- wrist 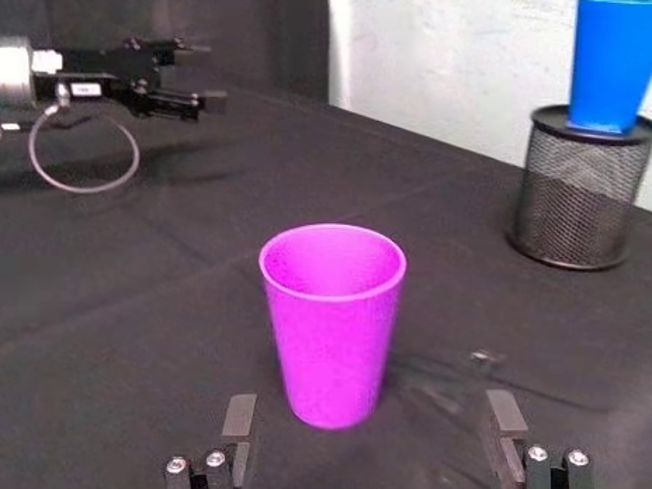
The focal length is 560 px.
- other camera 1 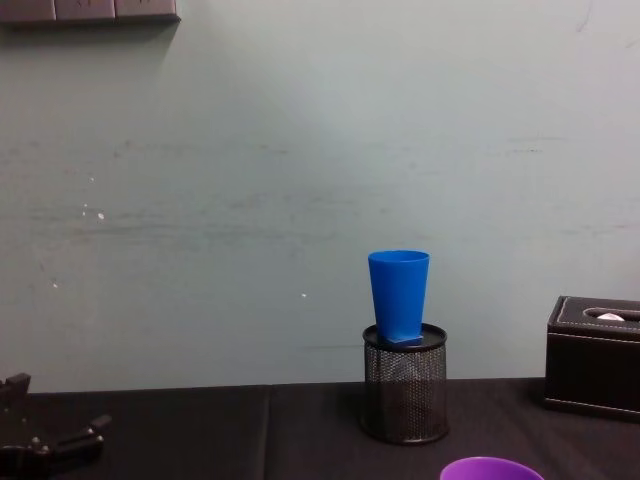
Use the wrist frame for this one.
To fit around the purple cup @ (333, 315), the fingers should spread 5.4 centimetres.
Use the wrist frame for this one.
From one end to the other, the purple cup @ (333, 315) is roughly 9.5 centimetres.
